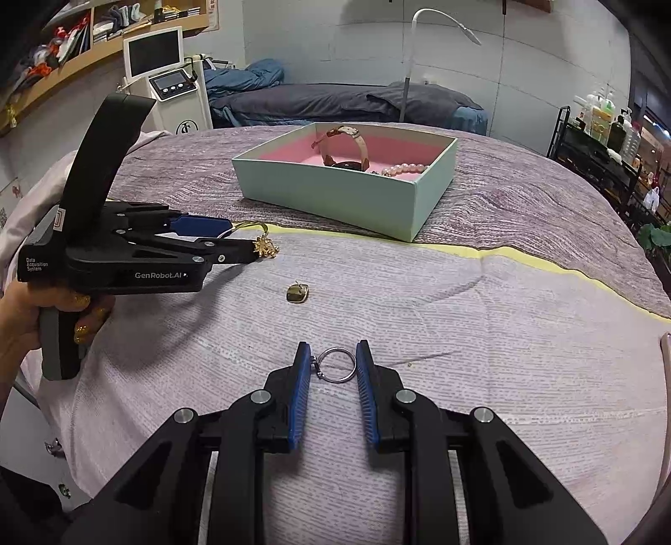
> Say the depth of point (x=368, y=124). Use cm.
around 27.1 cm
> Range to point (x=174, y=302)? Use cm.
around 15.9 cm
> Of the two, point (x=430, y=105) and point (x=375, y=140), which is closest to the camera?
point (x=375, y=140)
